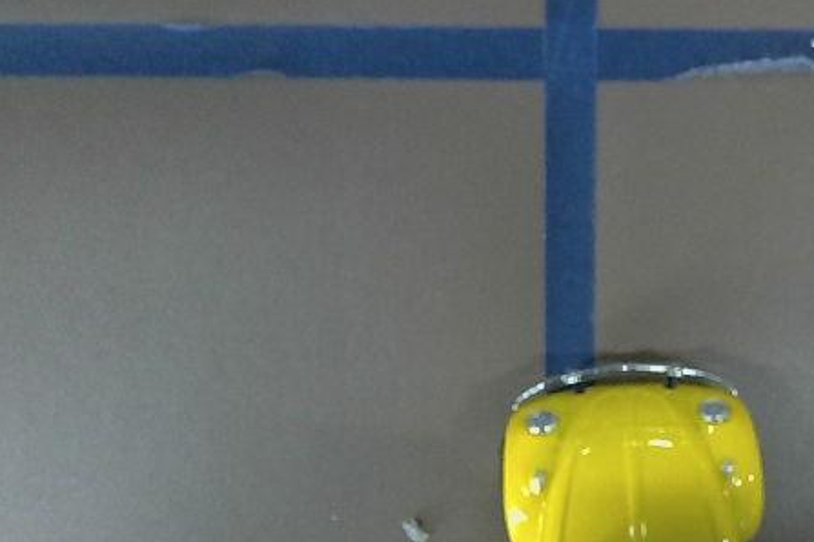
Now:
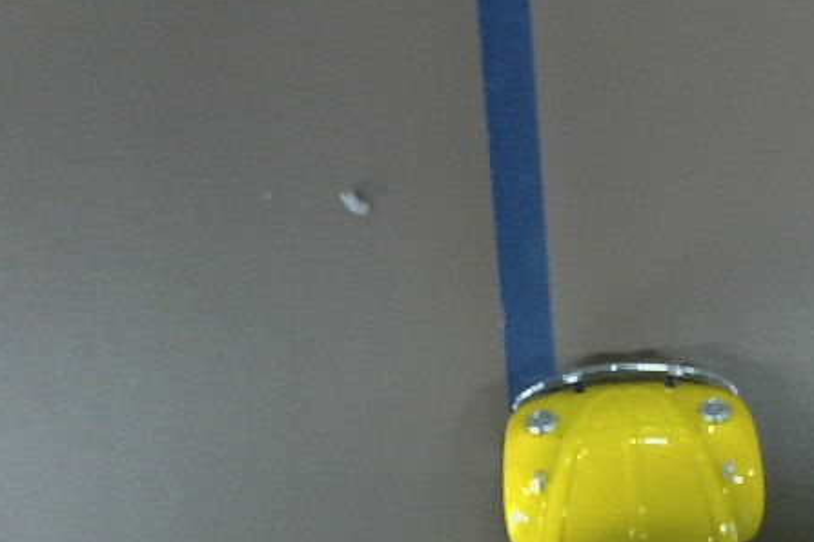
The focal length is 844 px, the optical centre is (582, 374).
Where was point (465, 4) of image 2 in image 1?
[533, 356]
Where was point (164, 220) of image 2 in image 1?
[234, 530]
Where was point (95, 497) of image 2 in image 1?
out of view
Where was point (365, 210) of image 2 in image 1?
[424, 535]
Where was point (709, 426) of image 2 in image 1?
moved
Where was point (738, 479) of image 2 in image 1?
moved
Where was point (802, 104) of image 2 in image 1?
out of view
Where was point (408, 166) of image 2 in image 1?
[468, 497]
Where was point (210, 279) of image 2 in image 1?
out of view
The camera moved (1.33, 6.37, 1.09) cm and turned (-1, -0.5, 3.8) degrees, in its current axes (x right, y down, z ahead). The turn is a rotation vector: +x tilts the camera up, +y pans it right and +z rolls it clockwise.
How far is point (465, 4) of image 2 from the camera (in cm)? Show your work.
Match in image 1: (533, 356)
Lens distortion: small
With the camera's turn undone = (533, 356) rotated by (1, 0.5, -3.8) degrees = (539, 344)
Disparity in y = 344 - 4 = 340 px
Pixels from centre = 344 - 374 = -30 px
Depth = (focal length × move down - pixels from centre × move ahead) / disparity = (844 × 6.37 - (-30) × 1.09) / 340 = (5376.28 - (-32.7)) / 340 = 5408.98 / 340 = 15.9 cm
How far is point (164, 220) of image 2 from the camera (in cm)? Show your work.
Match in image 1: (234, 530)
Lens distortion: small
With the camera's turn undone = (234, 530) rotated by (1, 0.5, -3.8) degrees = (254, 537)
Disparity in y = 537 - 220 = 317 px
Pixels from centre = 537 - 374 = 163 px
Depth = (focal length × move down - pixels from centre × move ahead) / disparity = (844 × 6.37 - 163 × 1.09) / 317 = (5376.28 - 177.67) / 317 = 5198.61 / 317 = 16.4 cm
